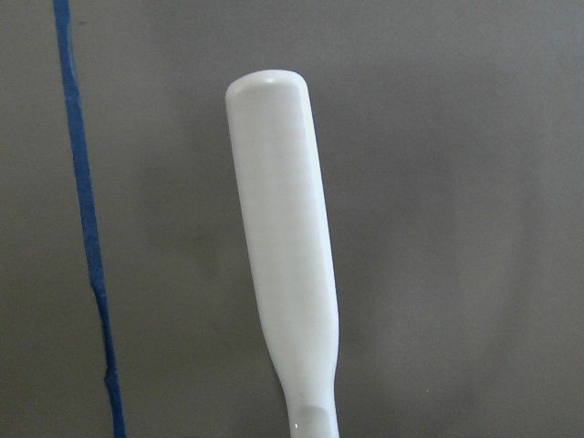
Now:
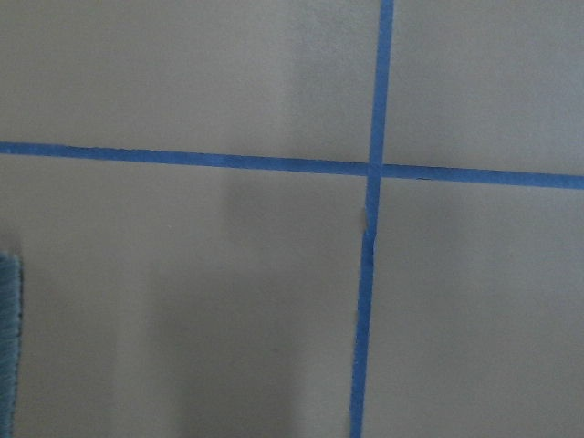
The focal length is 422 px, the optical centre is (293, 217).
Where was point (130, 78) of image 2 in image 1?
out of view
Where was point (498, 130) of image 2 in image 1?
out of view
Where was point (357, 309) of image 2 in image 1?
out of view
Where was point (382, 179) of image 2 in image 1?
out of view
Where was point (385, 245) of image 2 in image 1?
out of view
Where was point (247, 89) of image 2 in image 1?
out of view
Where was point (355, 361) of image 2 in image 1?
out of view
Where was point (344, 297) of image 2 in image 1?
out of view
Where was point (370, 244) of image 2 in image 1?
out of view
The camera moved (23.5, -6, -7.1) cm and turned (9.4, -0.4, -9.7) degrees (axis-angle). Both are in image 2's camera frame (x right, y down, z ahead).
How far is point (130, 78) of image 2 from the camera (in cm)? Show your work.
Same point in image 1: out of view, so can't triangulate
Depth by eye ≈ 33.0 cm
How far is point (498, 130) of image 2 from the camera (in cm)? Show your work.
Same point in image 1: out of view, so can't triangulate
Depth by eye ≈ 30.8 cm
